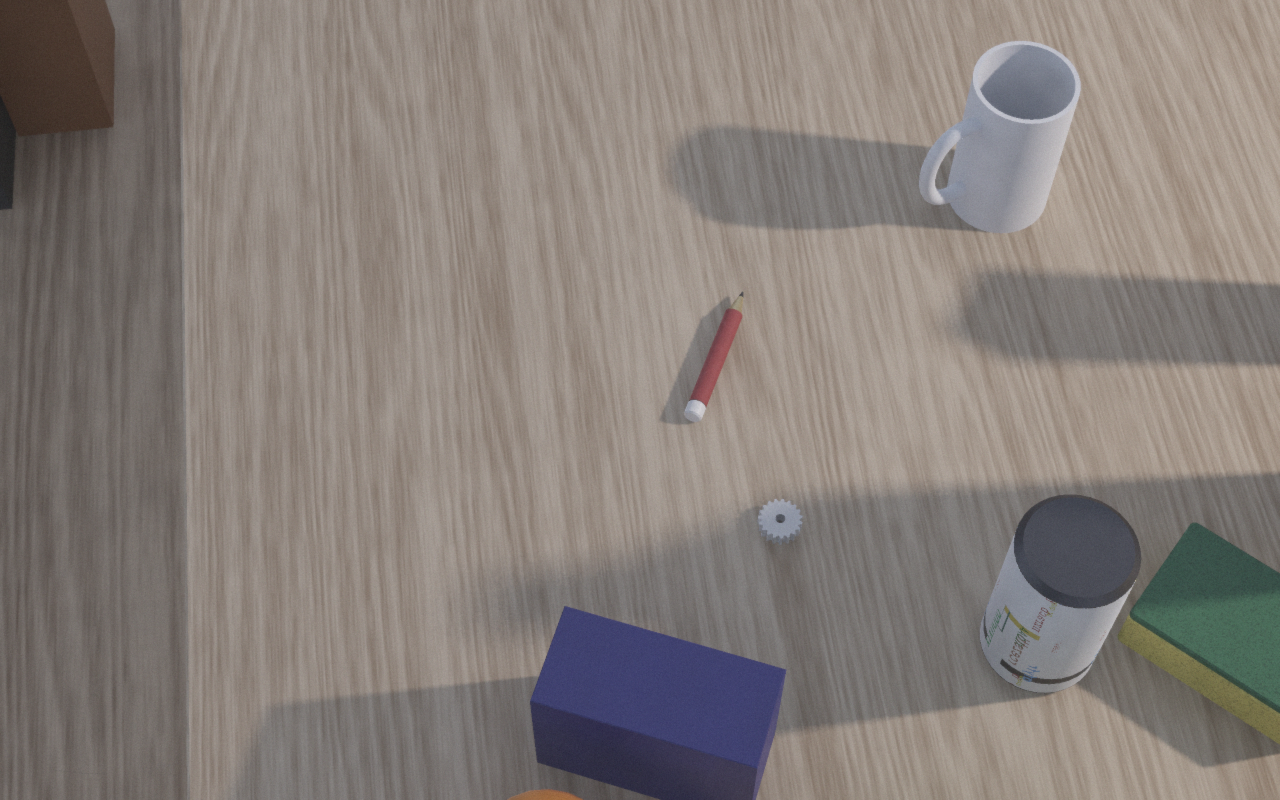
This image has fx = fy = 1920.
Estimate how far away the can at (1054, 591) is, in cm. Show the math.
Actual size ≈ 6.4 cm
Edges: (1003, 566), (1114, 621)
Size in pixels = √((1114 − 1003)² + (621 − 566)²) = 124 px
Distance = focal length × actual size / size in pixels = 1920 × 6.4 / 124 = 99.1 cm
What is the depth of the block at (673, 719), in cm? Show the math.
Actual size ≈ 12.5 cm
Edges: (537, 680), (770, 748)
Size in pixels = √((770 − 537)² + (748 − 680)²) = 243 px
Distance = focal length × actual size / size in pixels = 1920 × 12.5 / 243 = 98.8 cm
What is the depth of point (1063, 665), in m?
1.045
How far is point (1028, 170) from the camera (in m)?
1.192
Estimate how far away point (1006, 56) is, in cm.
119.2
